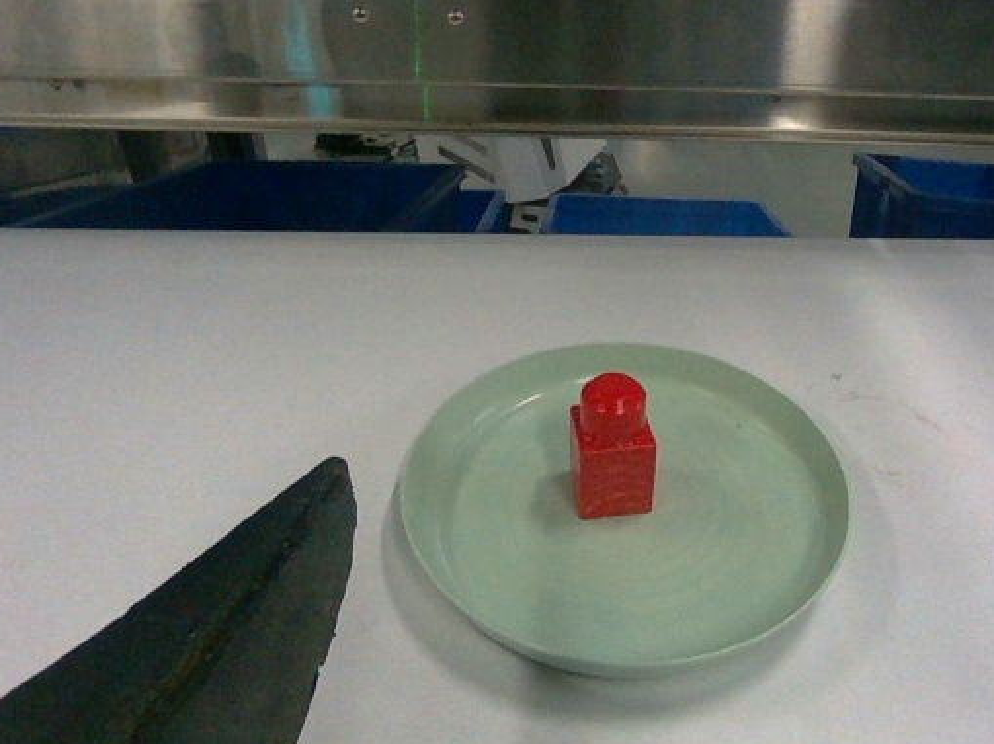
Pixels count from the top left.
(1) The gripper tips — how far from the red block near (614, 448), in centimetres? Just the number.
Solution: 20.5
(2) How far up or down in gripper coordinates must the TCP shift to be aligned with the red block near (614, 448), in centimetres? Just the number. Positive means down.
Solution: 12.9
